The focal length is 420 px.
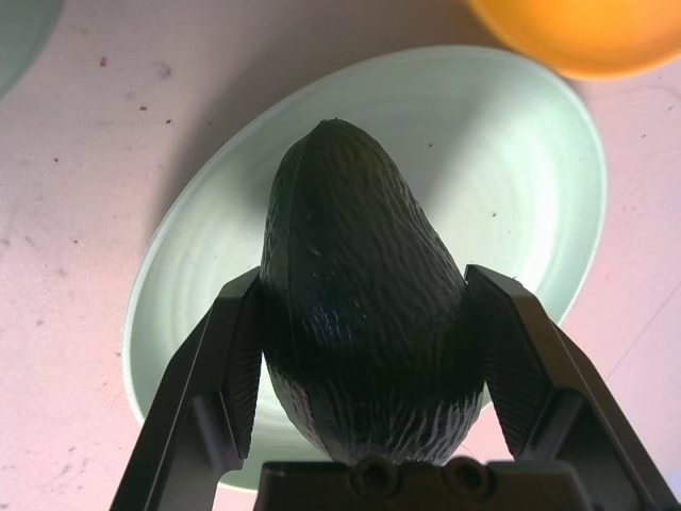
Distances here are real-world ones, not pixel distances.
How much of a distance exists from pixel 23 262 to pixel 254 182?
0.078m

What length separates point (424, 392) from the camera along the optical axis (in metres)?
0.093

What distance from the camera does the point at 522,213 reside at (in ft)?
0.618

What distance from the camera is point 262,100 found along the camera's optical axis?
5.10 inches

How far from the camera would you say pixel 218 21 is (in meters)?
0.114

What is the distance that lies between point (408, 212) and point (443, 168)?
67mm

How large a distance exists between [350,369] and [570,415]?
0.044 m

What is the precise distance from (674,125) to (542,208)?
7.3cm

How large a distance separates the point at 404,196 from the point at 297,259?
3.1 centimetres

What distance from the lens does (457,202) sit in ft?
0.569

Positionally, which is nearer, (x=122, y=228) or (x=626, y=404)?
(x=122, y=228)

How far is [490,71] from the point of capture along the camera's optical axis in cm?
13.5

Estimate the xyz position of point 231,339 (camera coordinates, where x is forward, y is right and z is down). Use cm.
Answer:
(8.8, -2.2, 1.8)

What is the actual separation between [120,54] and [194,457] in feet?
0.332

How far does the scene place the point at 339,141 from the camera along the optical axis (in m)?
0.102

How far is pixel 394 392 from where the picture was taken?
0.302 feet

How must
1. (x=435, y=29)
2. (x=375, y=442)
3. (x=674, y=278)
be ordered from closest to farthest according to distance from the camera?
(x=375, y=442) < (x=435, y=29) < (x=674, y=278)

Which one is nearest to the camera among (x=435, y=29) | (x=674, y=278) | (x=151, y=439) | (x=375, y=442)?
(x=151, y=439)

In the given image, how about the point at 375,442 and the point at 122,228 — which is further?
the point at 122,228

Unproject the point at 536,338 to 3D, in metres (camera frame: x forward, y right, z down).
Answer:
(0.086, 0.042, 0.017)

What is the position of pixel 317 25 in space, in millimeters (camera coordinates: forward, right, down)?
(122, -5, -68)

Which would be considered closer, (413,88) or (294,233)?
(294,233)

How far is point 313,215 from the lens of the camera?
9.7cm
